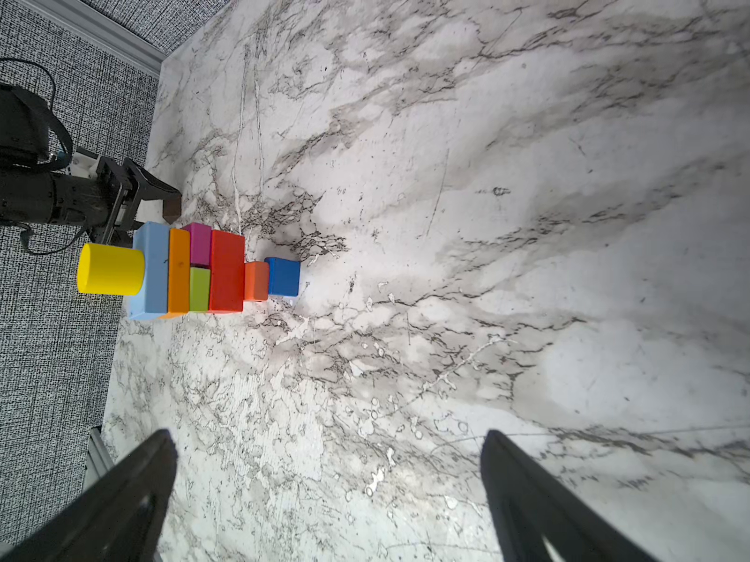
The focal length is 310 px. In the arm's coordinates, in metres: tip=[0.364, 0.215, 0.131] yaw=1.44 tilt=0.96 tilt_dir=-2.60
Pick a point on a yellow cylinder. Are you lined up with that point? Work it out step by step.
Yellow cylinder: pixel (112, 268)
Going straight down, the gripper lands at: (462, 400)
Gap right in the image ≈ -0.158 m
Gap up in the image ≈ 0.075 m
Image right, in the arm's axes = (cos(yaw), sin(yaw)) = (cos(1.44), sin(1.44)) = (0.130, 0.991)
Image up, in the arm's axes = (-sin(yaw), cos(yaw)) = (-0.991, 0.130)
Move = gap right × image right + gap up × image up = -0.158 × (0.130, 0.991) + 0.075 × (-0.991, 0.130) = (-0.095, -0.147) m
Goal = tip + move = (0.364, 0.215) + (-0.095, -0.147) = (0.269, 0.068) m
Distance to move = √((-0.095)² + (-0.147)²) = 0.175 m
Lined up (within 0.02 m)? 0.175 ≥ 0.02, so no
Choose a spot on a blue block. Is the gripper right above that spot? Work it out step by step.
Blue block: pixel (153, 237)
Going straight down, the gripper lands at: (462, 400)
Gap right in the image ≈ -0.158 m
Gap up in the image ≈ 0.099 m
Image right, in the arm's axes = (cos(yaw), sin(yaw)) = (cos(1.44), sin(1.44)) = (0.130, 0.991)
Image up, in the arm's axes = (-sin(yaw), cos(yaw)) = (-0.991, 0.130)
Move = gap right × image right + gap up × image up = -0.158 × (0.130, 0.991) + 0.099 × (-0.991, 0.130) = (-0.119, -0.144) m
Goal = tip + move = (0.364, 0.215) + (-0.119, -0.144) = (0.245, 0.071) m
Distance to move = √((-0.119)² + (-0.144)²) = 0.187 m
Lined up (within 0.02 m)? 0.187 ≥ 0.02, so no
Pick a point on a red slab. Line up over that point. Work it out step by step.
Red slab: pixel (228, 244)
Going straight down, the gripper lands at: (462, 400)
Gap right in the image ≈ -0.153 m
Gap up in the image ≈ 0.105 m
Image right, in the arm's axes = (cos(yaw), sin(yaw)) = (cos(1.44), sin(1.44)) = (0.130, 0.991)
Image up, in the arm's axes = (-sin(yaw), cos(yaw)) = (-0.991, 0.130)
Move = gap right × image right + gap up × image up = -0.153 × (0.130, 0.991) + 0.105 × (-0.991, 0.130) = (-0.124, -0.138) m
Goal = tip + move = (0.364, 0.215) + (-0.124, -0.138) = (0.240, 0.077) m
Distance to move = √((-0.124)² + (-0.138)²) = 0.186 m
Lined up before moving (within 0.02 m)? 0.186 ≥ 0.02, so no
